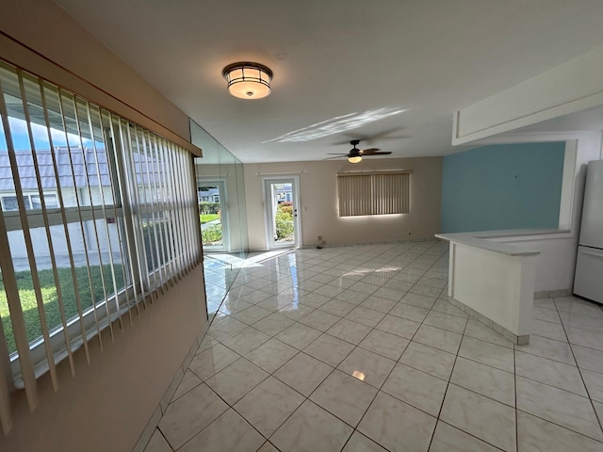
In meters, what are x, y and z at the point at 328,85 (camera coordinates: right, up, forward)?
(0.21, 1.10, 1.78)

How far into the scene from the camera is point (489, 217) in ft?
14.8

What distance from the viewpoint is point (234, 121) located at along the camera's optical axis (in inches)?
100

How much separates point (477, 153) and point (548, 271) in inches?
116

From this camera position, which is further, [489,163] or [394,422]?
[489,163]

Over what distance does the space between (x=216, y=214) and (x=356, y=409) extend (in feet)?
10.8

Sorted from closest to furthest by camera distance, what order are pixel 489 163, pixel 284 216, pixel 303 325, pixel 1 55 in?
1. pixel 1 55
2. pixel 303 325
3. pixel 489 163
4. pixel 284 216

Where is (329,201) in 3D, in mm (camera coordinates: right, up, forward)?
(723, 625, 5914)

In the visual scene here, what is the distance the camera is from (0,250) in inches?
27.1

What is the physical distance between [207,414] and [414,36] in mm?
2631

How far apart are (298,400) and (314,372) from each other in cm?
28

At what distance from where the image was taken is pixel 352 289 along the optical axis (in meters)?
3.36

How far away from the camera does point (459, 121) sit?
2.56m

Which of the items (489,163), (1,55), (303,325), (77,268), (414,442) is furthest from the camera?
(489,163)

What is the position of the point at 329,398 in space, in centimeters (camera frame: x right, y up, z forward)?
(19, -120, 158)

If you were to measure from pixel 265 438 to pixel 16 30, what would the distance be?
2195 mm

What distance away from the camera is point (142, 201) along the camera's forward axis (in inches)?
57.6

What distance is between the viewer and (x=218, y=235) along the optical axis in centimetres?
396

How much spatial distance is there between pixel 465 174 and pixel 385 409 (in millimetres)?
5417

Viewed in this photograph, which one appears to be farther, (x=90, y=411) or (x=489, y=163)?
(x=489, y=163)

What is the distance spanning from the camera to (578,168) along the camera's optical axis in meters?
2.67

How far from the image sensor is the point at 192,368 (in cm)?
193

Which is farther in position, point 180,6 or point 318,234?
point 318,234
